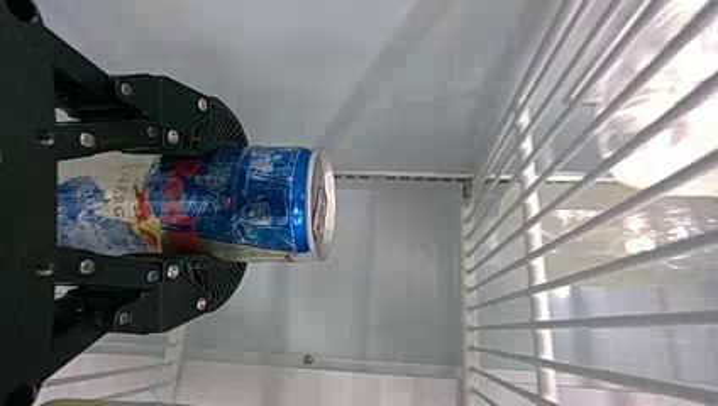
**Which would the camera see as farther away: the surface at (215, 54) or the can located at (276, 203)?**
the surface at (215, 54)

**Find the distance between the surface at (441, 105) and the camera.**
about 26 cm

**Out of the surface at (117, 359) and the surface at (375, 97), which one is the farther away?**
the surface at (117, 359)

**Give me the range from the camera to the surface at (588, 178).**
about 14 cm

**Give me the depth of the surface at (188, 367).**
about 36 cm

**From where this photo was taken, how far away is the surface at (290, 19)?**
about 20 cm

